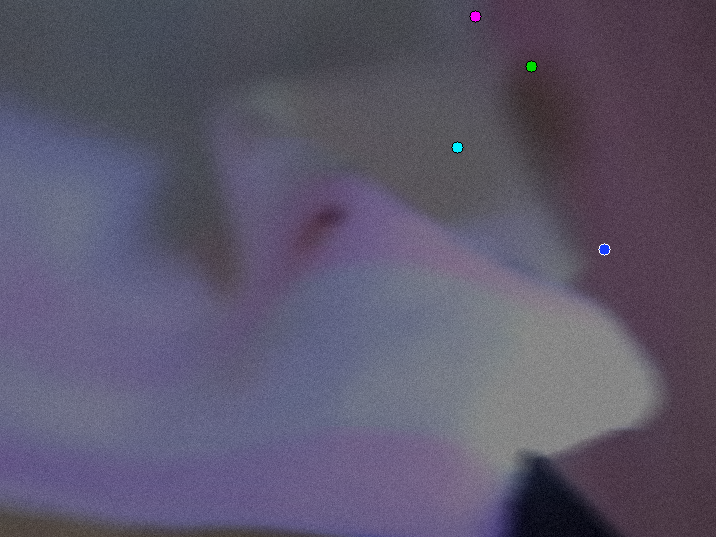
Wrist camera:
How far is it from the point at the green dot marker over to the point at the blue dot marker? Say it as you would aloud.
Six centimetres
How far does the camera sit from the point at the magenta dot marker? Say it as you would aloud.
Thirty-two centimetres
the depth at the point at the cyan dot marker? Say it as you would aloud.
Thirty centimetres
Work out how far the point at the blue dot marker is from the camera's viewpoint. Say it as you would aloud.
Thirty-two centimetres
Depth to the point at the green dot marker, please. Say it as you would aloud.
Thirty-three centimetres
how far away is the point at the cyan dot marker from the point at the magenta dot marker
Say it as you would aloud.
Five centimetres
